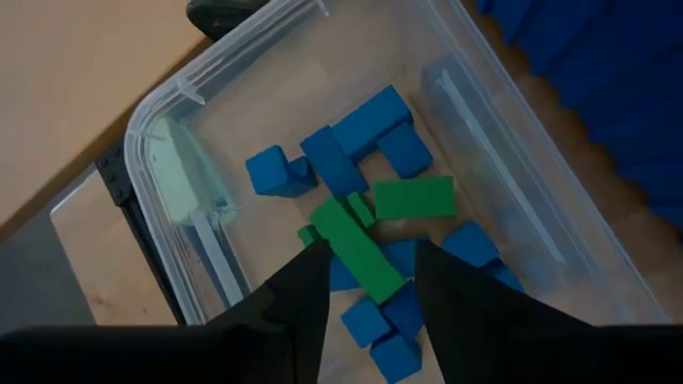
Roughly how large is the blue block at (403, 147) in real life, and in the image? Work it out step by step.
Actual size ≈ 4.0 cm
Edge pixels: (391, 129), (420, 172)
Size in the image = √((420 − 391)² + (172 − 129)²) = 52 px
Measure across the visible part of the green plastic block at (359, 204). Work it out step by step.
Actual size ≈ 3.0 cm
Edge pixels: (353, 192), (371, 226)
Size in the image = √((371 − 353)² + (226 − 192)²) = 38 px
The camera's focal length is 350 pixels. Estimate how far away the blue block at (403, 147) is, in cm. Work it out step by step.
Distance = focal length × actual size / size in the image = 350 × 4.0 / 52 = 26.9 cm
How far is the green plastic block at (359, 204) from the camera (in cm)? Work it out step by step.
Distance = focal length × actual size / size in the image = 350 × 3.0 / 38 = 27.6 cm
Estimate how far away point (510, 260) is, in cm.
27.1
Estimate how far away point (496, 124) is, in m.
0.15
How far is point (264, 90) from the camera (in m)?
0.34
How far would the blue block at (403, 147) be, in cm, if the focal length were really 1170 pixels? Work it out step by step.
Distance = focal length × actual size / size in the image = 1170 × 4.0 / 52 = 90.0 cm
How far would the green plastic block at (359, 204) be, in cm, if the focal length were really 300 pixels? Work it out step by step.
Distance = focal length × actual size / size in the image = 300 × 3.0 / 38 = 23.7 cm
